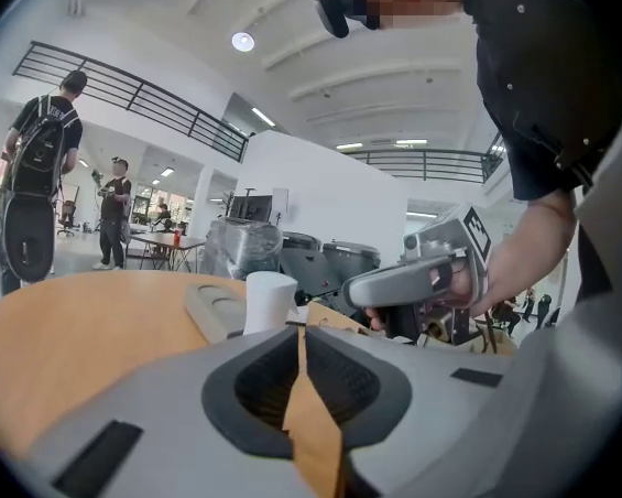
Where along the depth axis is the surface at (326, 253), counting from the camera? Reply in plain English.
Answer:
Depth: 194cm.
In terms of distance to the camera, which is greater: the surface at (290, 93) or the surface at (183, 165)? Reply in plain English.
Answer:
My answer is the surface at (290, 93).
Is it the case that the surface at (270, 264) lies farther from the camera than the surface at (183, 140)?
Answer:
no
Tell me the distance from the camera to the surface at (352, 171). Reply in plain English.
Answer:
It's 293cm away.
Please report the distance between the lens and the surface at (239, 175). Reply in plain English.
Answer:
Estimated at 456cm.
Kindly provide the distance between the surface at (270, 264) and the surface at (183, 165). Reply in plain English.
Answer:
It's about 481cm.
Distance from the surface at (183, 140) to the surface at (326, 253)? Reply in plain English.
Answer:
The distance is about 453cm.
